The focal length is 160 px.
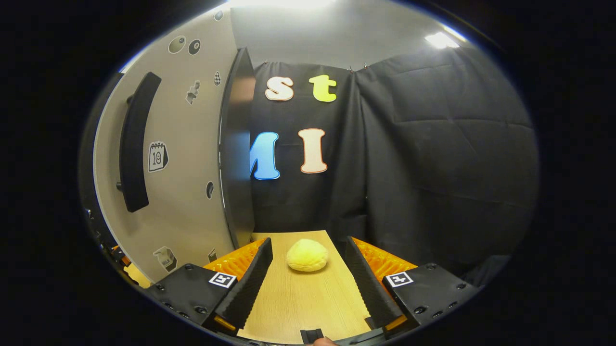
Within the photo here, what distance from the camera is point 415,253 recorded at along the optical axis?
0.558 metres

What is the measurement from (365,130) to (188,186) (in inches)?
34.06

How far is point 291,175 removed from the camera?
32.30 inches

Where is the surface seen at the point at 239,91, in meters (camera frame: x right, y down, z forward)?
(-0.211, -0.296, 0.369)

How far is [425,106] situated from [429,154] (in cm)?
26.9

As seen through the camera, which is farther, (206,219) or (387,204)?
(387,204)

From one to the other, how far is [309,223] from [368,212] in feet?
1.159

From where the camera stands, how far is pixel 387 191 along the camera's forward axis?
2.431ft

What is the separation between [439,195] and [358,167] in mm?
475

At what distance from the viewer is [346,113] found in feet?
2.752

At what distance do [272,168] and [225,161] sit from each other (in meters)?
0.464

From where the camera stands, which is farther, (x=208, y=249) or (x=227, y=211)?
(x=227, y=211)

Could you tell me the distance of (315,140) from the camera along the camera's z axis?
830mm

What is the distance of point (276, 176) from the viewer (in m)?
0.799

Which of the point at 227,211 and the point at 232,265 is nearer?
the point at 232,265

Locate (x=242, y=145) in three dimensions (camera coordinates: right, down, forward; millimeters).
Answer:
(-233, -125, 494)

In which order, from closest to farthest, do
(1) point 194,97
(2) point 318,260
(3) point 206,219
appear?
(1) point 194,97 < (3) point 206,219 < (2) point 318,260

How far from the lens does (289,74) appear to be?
0.804m

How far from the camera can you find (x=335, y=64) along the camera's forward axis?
2.836 ft

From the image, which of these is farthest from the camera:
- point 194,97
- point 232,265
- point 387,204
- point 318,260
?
point 387,204

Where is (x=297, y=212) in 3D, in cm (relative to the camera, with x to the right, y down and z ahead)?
(-6.3, 23.0, 84.4)

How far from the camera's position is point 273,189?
808 mm

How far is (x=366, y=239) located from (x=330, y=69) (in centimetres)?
132.4
